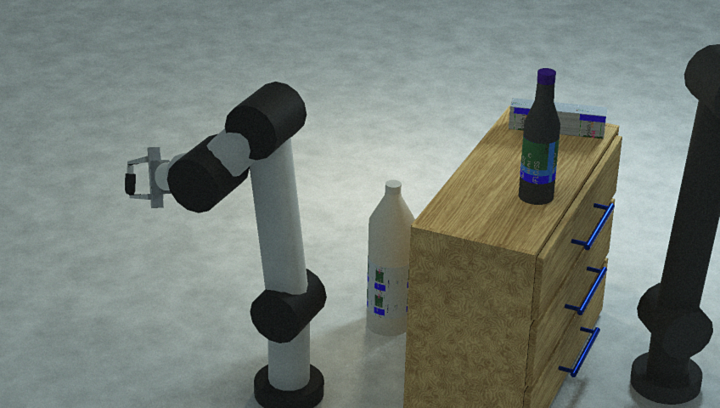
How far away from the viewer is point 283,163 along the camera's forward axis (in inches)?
97.06

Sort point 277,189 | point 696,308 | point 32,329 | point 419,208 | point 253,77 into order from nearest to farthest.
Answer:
point 277,189 < point 696,308 < point 32,329 < point 419,208 < point 253,77

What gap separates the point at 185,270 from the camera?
3.077 m

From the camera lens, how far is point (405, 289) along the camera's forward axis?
111.91 inches

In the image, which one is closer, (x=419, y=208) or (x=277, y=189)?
(x=277, y=189)

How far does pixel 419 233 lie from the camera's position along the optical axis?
243.9cm

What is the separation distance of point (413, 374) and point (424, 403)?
0.193ft

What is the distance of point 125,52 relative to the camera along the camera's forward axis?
4.048 m

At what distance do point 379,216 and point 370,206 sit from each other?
55.1 centimetres

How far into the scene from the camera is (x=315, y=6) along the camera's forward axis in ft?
14.320

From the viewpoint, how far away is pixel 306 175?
11.317 ft

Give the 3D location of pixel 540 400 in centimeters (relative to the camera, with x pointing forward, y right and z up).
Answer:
(259.2, 31.3, -34.1)

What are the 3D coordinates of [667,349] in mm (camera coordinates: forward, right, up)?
(2648, 546, -258)

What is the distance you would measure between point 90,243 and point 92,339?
0.362 m

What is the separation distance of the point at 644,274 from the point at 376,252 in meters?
0.635

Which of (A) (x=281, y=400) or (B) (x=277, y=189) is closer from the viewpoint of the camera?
(B) (x=277, y=189)

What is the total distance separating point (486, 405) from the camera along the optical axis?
2542 mm
